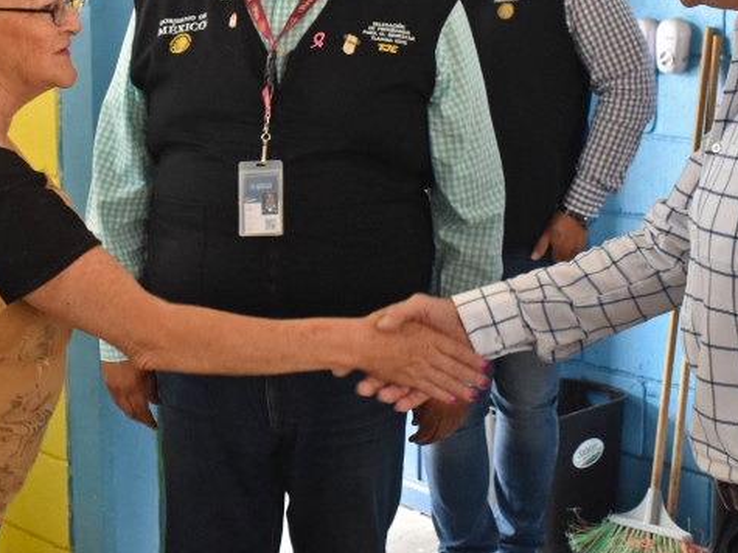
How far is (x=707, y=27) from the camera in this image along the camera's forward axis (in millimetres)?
4390

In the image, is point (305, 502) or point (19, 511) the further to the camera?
point (19, 511)

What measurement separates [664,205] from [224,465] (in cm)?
99

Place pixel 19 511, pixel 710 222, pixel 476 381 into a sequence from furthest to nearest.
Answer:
1. pixel 19 511
2. pixel 476 381
3. pixel 710 222

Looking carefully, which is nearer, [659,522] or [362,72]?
[362,72]

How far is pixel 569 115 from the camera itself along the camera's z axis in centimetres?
394

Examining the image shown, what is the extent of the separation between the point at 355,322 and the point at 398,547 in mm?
2186

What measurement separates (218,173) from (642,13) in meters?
2.07

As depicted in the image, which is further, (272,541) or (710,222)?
(272,541)

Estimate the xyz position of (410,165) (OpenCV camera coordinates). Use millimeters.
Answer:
(74, -198, 2909)

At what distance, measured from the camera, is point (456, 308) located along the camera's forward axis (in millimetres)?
2452

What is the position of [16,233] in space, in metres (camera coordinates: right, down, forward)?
(-0.46, -0.06, 2.11)

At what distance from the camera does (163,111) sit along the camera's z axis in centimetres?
292

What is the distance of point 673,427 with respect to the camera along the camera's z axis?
14.9ft

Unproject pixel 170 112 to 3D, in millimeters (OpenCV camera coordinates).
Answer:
(-359, -296, 2910)

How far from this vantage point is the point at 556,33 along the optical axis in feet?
12.8

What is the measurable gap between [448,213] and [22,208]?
1069mm

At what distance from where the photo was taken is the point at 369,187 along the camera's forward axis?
2864mm

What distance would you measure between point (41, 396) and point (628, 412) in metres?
2.73

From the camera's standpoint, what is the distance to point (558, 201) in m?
3.95

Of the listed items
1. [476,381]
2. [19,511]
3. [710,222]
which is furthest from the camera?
[19,511]

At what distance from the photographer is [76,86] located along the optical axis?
3661 millimetres

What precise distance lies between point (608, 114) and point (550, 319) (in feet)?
5.55
